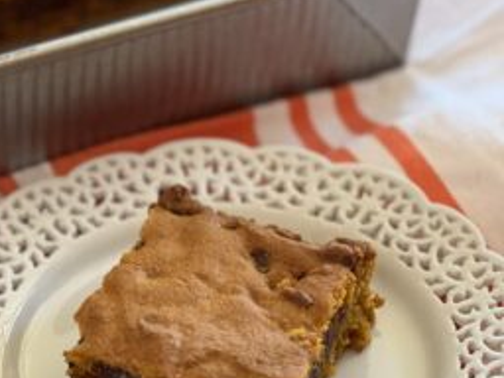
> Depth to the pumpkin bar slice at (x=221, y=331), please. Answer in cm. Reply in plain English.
From where the picture was taken, the pumpkin bar slice at (x=221, y=331) is about 64.3 centimeters away.
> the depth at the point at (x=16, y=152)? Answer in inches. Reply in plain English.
Measured from the camera, the point at (x=16, y=152) is 29.2 inches away.
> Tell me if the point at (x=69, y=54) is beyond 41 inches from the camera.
No.
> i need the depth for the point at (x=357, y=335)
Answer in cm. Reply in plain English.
The distance from the camera to the point at (x=357, y=335) is 67.7 centimeters.
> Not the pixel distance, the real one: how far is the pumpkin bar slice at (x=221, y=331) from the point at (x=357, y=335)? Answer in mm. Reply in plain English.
A string stretched from the pumpkin bar slice at (x=221, y=331) to the point at (x=357, y=335) would measure 52 millimeters.
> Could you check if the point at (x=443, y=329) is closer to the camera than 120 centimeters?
Yes.
